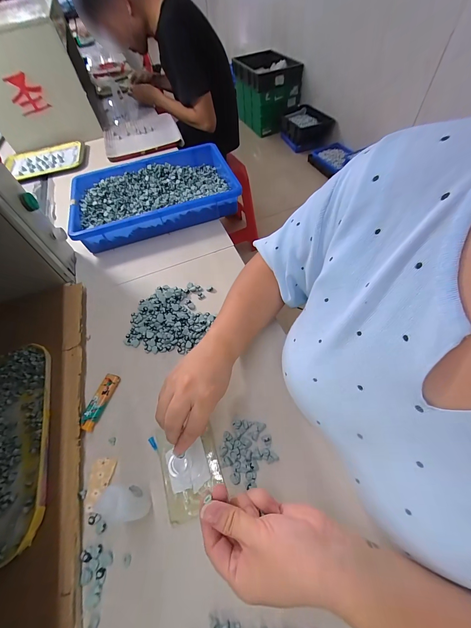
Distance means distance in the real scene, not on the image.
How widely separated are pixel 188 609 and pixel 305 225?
41.6 cm

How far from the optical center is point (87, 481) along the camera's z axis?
0.315 meters

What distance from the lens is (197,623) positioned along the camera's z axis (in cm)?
24.3

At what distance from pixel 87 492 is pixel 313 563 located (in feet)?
0.890

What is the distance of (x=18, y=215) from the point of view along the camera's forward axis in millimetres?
409

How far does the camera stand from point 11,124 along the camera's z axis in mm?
806

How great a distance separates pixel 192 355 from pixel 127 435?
158 millimetres

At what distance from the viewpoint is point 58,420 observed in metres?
0.348

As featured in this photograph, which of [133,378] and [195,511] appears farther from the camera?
[133,378]

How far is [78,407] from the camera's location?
14.18 inches

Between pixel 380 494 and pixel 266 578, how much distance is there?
0.122 metres

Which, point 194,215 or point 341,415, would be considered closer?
point 341,415

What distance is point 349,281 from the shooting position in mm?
233

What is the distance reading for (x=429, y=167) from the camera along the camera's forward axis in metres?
0.186

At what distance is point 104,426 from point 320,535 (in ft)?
0.948

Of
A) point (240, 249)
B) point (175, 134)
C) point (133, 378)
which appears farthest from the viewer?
point (240, 249)

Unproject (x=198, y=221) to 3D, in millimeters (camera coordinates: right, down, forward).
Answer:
(-86, -214, 583)

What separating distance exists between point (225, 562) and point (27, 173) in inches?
43.98

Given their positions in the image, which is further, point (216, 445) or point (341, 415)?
point (216, 445)

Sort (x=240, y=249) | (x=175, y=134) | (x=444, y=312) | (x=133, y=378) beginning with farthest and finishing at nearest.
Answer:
(x=240, y=249) → (x=175, y=134) → (x=133, y=378) → (x=444, y=312)

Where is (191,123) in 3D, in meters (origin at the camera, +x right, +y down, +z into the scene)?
(-0.175, -0.755, 1.004)

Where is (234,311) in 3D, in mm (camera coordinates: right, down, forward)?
(-1, -4, 344)

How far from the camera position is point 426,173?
0.611 feet
